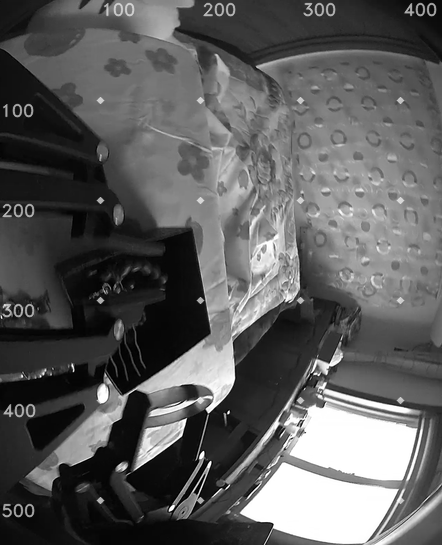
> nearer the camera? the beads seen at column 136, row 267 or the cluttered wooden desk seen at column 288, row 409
The beads
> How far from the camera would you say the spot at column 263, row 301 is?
40.4 inches
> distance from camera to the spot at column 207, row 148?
10.2 inches
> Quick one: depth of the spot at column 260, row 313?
41.1 inches
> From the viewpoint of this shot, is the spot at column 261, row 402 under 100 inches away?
Yes
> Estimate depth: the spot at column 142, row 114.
7.1 inches
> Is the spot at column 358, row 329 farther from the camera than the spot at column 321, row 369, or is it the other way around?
The spot at column 358, row 329
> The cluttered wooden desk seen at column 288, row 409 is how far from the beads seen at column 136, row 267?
61.7 inches
